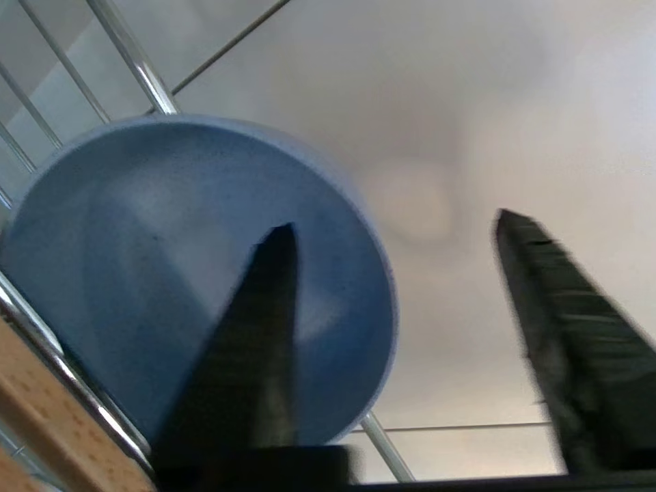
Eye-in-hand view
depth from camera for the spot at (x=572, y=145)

about 8.3 inches

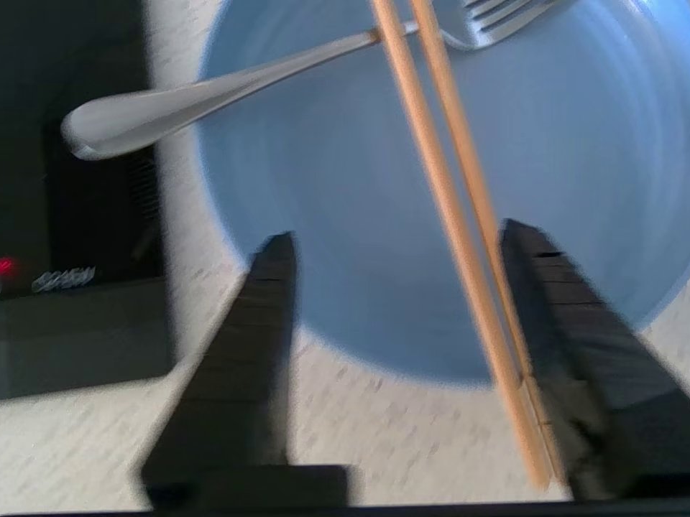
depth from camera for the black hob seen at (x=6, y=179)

about 7.7 inches

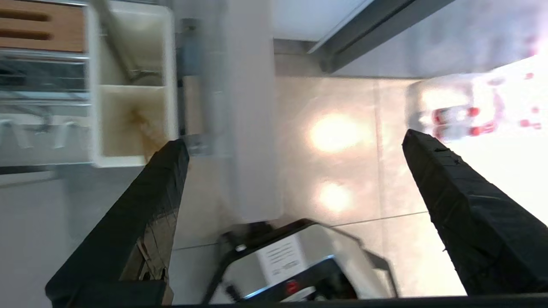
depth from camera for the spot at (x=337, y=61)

about 33.2 inches

